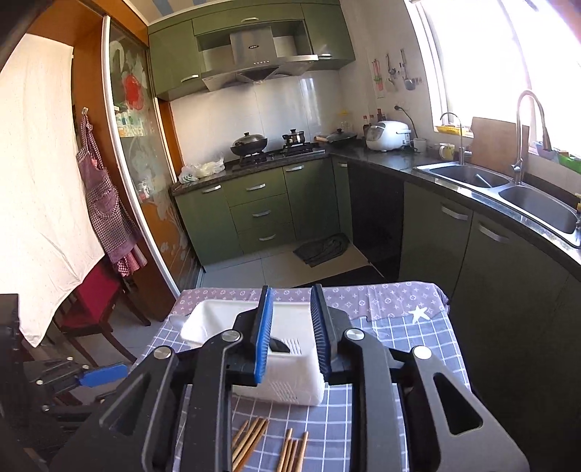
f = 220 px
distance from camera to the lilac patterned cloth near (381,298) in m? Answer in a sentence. The depth is 0.40 metres.
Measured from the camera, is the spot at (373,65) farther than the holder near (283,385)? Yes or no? Yes
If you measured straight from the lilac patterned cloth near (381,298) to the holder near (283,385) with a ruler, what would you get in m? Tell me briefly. Around 0.27 metres.
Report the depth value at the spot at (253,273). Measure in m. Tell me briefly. Around 1.81 metres.
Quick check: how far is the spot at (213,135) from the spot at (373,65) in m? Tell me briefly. Roughly 1.60 metres.
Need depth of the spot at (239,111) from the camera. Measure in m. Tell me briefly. 1.85 metres, roughly.
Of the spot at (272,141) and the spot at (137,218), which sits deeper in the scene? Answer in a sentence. The more distant is the spot at (272,141).
